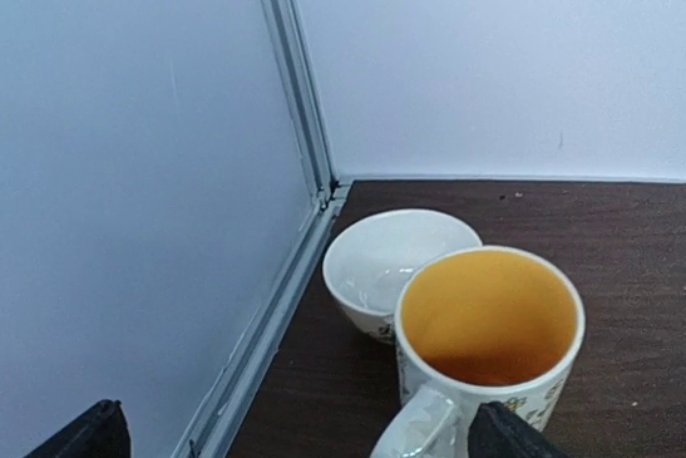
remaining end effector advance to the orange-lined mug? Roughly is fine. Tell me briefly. About 4 inches along the axis.
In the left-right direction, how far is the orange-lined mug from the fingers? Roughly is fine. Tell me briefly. 4 inches to the right.
